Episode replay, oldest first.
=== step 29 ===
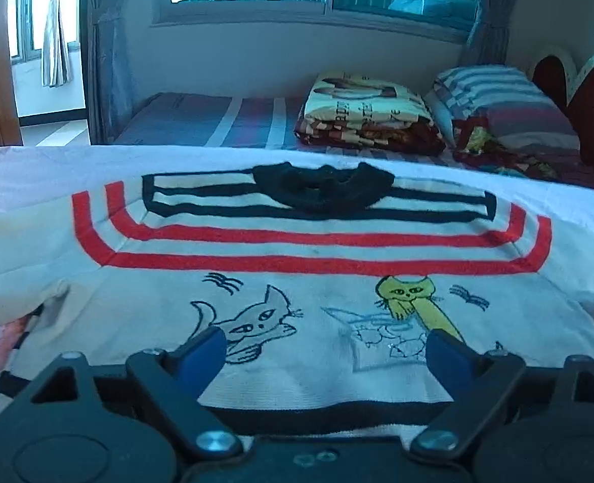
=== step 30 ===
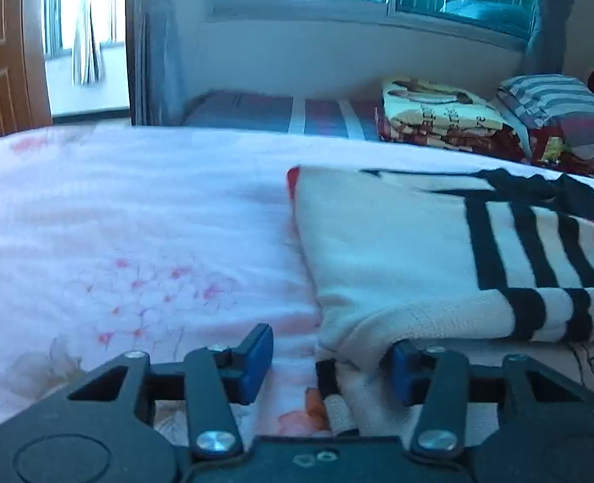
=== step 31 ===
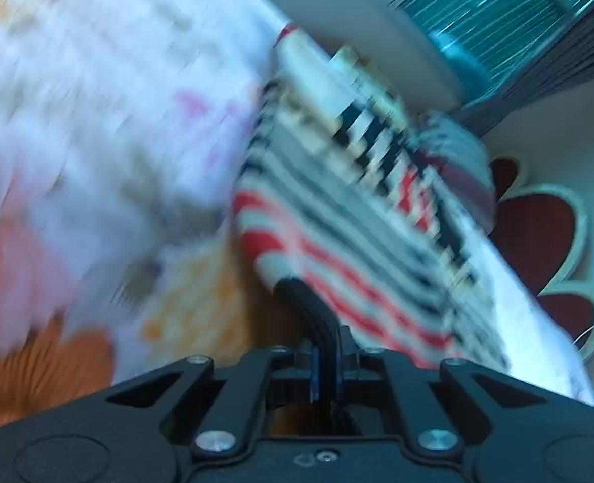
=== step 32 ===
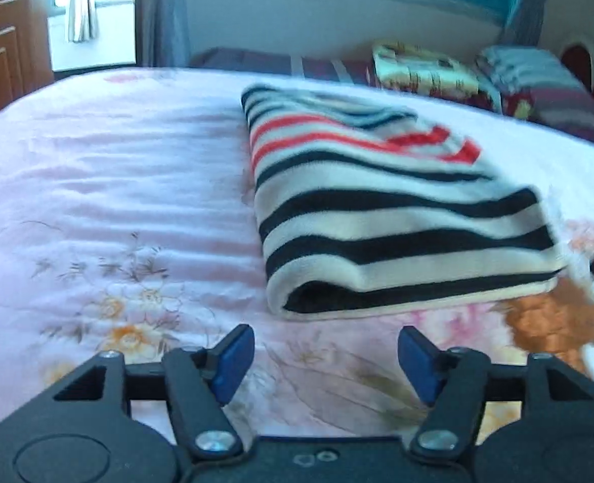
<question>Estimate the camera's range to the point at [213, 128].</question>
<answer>384mm</answer>
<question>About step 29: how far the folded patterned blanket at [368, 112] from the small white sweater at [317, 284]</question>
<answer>1033mm</answer>
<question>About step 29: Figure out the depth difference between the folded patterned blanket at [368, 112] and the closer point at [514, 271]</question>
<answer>885mm</answer>
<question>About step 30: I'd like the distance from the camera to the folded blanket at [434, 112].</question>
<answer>1113mm</answer>
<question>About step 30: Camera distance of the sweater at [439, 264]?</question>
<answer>214mm</answer>
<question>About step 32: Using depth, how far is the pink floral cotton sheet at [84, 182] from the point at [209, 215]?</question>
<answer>126mm</answer>
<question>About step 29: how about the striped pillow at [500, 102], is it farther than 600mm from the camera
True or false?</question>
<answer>True</answer>
